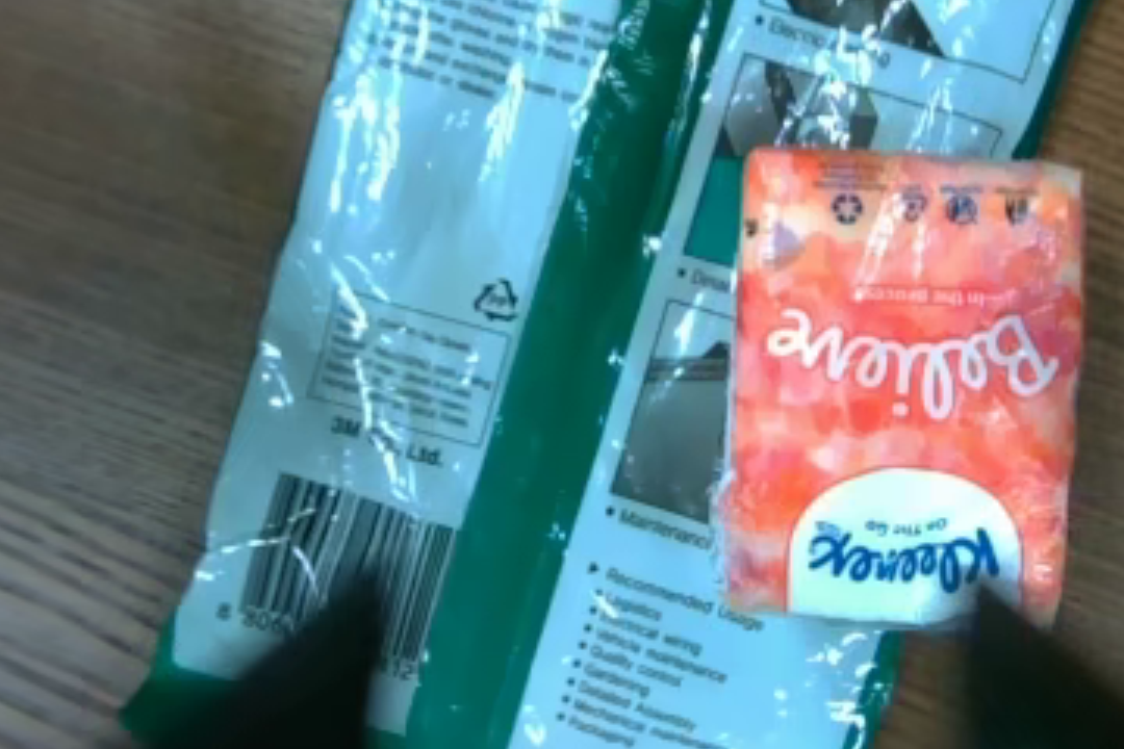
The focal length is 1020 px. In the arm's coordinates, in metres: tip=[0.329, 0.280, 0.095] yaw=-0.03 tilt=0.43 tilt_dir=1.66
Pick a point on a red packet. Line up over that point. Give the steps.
Red packet: at (891, 497)
Where the gripper would land: (700, 430)
Offset right in the image: about 0.030 m
Offset up in the image: about -0.005 m
Image right, in the arm's axes = (cos(yaw), sin(yaw)) = (cos(-0.03), sin(-0.03)) = (1.000, -0.030)
Image up, in the arm's axes = (-sin(yaw), cos(yaw)) = (0.030, 1.000)
Move = offset right * image right + offset up * image up = 0.030 * (1.000, -0.030) + (-0.005) * (0.030, 1.000) = (0.030, -0.006) m
New position = tip + move = (0.329, 0.280) + (0.030, -0.006) = (0.359, 0.274) m
Length of the move = sqrt(0.030^2 + (-0.006)^2) = 0.031 m
Lined up before moving (within 0.02 m)? 0.031 >= 0.02, so no
